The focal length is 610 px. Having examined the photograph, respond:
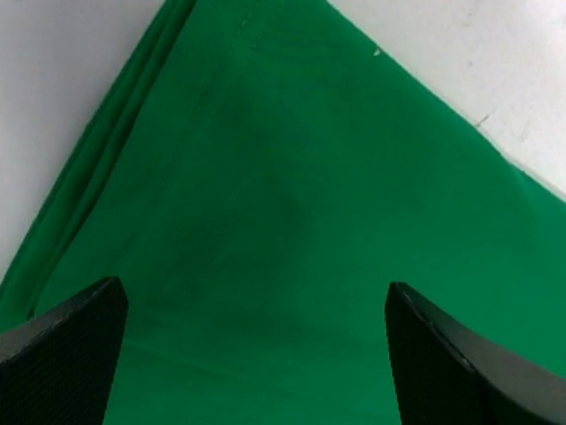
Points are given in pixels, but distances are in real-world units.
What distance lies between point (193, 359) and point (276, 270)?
44 millimetres

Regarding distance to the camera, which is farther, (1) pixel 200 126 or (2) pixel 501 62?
(2) pixel 501 62

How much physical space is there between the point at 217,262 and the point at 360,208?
53mm

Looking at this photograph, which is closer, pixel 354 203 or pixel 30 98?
pixel 30 98

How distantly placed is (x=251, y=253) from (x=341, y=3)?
84mm

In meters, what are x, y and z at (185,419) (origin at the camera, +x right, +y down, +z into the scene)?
(-0.037, 0.078, 0.227)

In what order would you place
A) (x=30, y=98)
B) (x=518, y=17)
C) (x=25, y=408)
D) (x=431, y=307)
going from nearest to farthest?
(x=25, y=408) < (x=431, y=307) < (x=30, y=98) < (x=518, y=17)

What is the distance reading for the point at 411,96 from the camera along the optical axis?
0.200 meters

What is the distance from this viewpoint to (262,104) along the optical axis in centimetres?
18.3

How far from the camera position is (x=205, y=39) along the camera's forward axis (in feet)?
0.550

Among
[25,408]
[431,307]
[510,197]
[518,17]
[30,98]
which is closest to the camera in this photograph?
[25,408]

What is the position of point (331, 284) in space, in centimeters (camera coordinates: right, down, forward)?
(1.8, 2.6, 22.2)

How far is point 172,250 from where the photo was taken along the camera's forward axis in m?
0.193

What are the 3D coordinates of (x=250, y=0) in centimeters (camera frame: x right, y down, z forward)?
(-0.9, -5.8, 16.8)

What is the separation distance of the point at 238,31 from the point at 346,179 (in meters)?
0.063

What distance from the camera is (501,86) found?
0.213 meters

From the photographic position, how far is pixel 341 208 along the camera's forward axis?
210 mm

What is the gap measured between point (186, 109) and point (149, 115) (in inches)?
0.42

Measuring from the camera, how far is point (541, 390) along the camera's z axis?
82 mm

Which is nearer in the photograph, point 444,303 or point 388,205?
point 388,205

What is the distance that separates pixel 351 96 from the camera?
0.192 metres

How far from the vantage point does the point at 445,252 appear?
0.237m

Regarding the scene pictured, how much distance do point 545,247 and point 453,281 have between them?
0.147 ft
